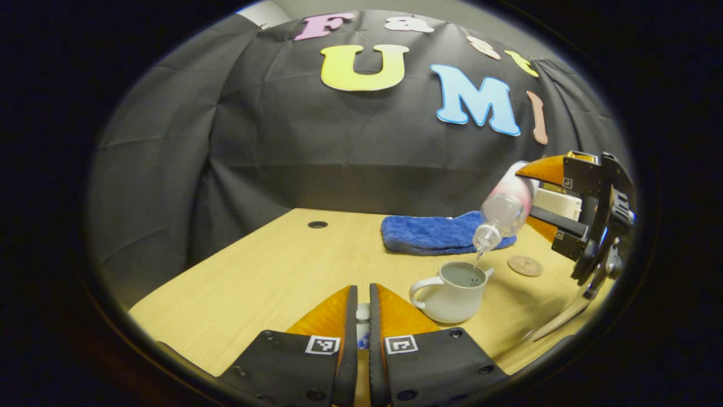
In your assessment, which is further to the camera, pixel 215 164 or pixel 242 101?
pixel 215 164

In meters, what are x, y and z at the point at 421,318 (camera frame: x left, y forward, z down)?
(-0.035, 0.082, 0.075)

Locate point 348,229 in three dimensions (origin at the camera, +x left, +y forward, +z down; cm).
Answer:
(3.7, 49.6, 8.1)

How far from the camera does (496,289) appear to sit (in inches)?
8.35

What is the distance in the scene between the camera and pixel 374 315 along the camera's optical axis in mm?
87

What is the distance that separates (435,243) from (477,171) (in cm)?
40.8

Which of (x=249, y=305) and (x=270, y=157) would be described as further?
(x=270, y=157)

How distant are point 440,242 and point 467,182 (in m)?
0.358

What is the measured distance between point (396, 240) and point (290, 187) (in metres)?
0.438

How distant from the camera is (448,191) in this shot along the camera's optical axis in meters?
0.593

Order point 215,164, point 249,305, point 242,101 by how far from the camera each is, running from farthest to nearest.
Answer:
point 215,164
point 242,101
point 249,305

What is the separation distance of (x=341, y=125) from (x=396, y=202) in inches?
13.75

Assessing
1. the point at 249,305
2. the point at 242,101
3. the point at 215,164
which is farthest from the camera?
the point at 215,164

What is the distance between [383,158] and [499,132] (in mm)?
489

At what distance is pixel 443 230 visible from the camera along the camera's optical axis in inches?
16.09

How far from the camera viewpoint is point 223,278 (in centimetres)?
21.7

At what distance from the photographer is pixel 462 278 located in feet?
0.638

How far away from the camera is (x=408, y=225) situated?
45.1cm

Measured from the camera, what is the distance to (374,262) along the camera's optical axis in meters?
0.328

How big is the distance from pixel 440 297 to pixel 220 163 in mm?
802

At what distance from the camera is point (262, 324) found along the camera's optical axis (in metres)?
0.147

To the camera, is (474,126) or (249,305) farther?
(474,126)

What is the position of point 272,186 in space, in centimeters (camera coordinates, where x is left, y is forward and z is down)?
(32.3, 60.8, -7.4)
